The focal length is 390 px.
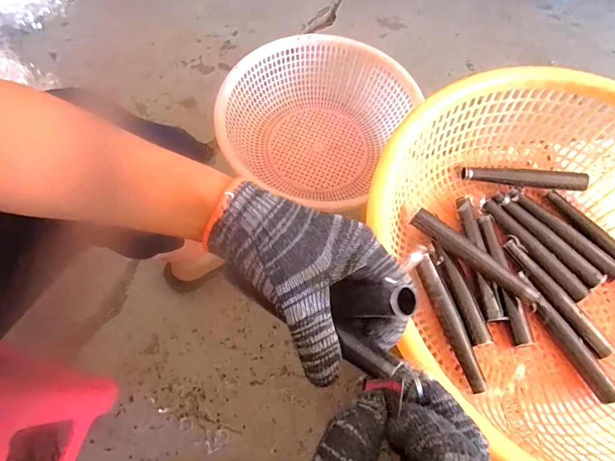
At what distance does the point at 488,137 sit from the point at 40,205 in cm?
46.8

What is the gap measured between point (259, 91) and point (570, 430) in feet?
2.49

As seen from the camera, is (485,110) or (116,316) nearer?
(485,110)

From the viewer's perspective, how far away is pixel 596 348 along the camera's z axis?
416 millimetres

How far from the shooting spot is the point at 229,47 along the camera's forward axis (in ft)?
3.13

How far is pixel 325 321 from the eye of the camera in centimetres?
22.5

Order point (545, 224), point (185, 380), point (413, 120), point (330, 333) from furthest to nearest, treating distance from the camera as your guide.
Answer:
point (185, 380) → point (545, 224) → point (413, 120) → point (330, 333)

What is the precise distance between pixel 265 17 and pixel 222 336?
2.647 feet

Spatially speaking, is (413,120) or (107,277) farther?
(107,277)

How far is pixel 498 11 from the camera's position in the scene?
1.04 meters

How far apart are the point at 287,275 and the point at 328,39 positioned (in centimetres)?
74.6

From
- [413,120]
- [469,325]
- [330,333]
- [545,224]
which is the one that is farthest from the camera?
[545,224]

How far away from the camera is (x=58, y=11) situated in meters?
0.91

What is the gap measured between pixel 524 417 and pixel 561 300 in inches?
5.13

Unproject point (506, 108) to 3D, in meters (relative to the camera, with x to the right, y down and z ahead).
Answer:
(0.232, -0.142, 0.450)

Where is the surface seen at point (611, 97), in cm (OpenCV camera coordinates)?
(33.3, -14.6, 42.3)

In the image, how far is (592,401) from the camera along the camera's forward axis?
413 mm

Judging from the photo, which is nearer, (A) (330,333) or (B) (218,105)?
(A) (330,333)

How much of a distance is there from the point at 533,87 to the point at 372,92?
467 millimetres

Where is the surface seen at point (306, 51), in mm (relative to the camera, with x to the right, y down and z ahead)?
(-2, -387, 830)

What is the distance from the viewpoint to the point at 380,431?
0.637 ft

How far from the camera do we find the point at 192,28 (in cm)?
95.7

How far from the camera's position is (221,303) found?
0.72 meters
